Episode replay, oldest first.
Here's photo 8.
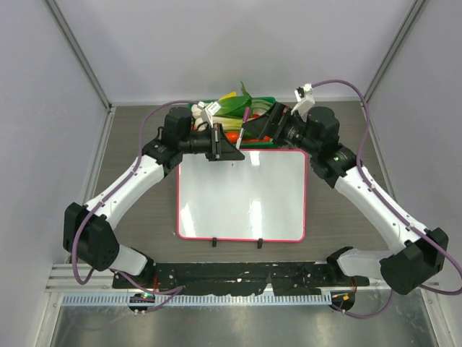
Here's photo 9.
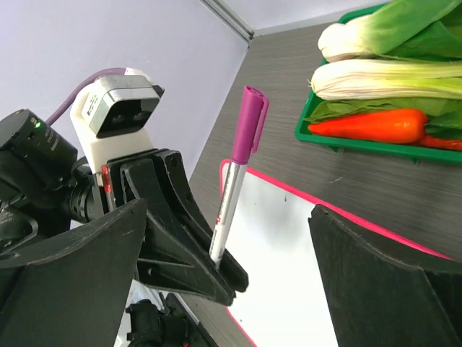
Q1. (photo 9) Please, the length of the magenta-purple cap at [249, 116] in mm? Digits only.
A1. 42

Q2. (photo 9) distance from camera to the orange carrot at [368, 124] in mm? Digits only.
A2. 376

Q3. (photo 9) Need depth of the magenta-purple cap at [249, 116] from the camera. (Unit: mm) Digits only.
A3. 150

